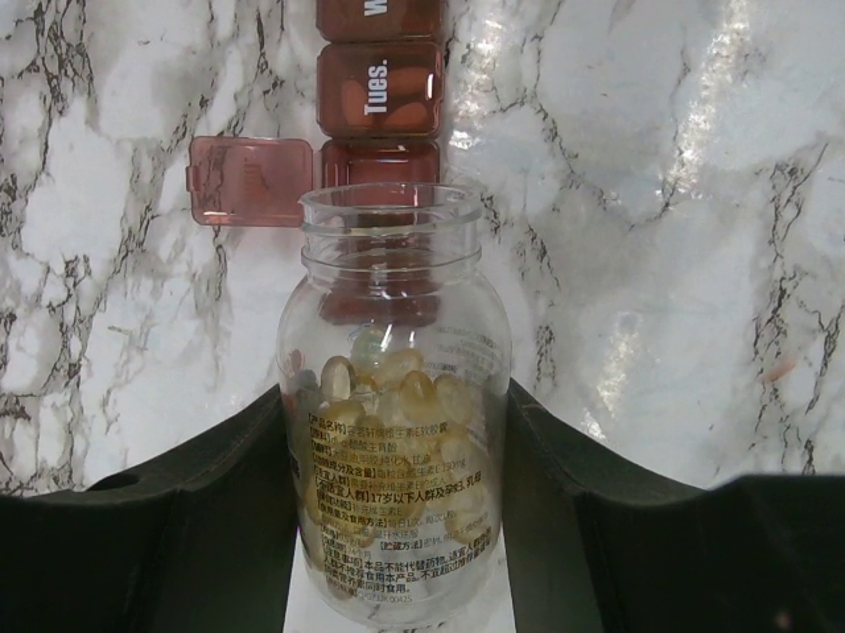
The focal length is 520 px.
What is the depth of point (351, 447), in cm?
9.6
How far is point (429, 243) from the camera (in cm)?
8.8
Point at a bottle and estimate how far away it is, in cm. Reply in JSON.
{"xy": [394, 396], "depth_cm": 9.2}
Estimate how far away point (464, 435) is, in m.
0.099
